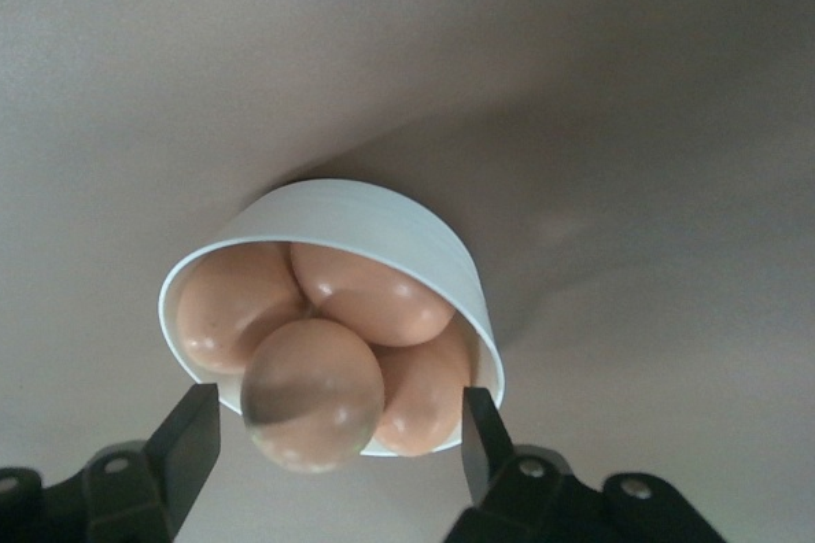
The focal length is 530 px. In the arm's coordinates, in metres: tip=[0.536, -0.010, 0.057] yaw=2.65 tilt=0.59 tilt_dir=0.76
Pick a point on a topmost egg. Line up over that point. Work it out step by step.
Topmost egg: pixel (313, 392)
Going straight down, the gripper lands at: (344, 409)
Gap right in the picture ≈ -0.006 m
Gap up in the picture ≈ 0.021 m
Picture right, in the arm's axes = (cos(yaw), sin(yaw)) = (cos(2.65), sin(2.65)) = (-0.882, 0.472)
Picture up, in the arm's axes = (-sin(yaw), cos(yaw)) = (-0.472, -0.882)
Move = gap right * picture right + gap up * picture up = -0.006 * (-0.882, 0.472) + 0.021 * (-0.472, -0.882) = (-0.005, -0.021) m
Target = tip + move = (0.536, -0.010) + (-0.005, -0.021) = (0.531, -0.031) m
Distance to move = sqrt((-0.005)^2 + (-0.021)^2) = 0.022 m
Lined up to begin with (within 0.02 m)? 0.022 >= 0.02, so no
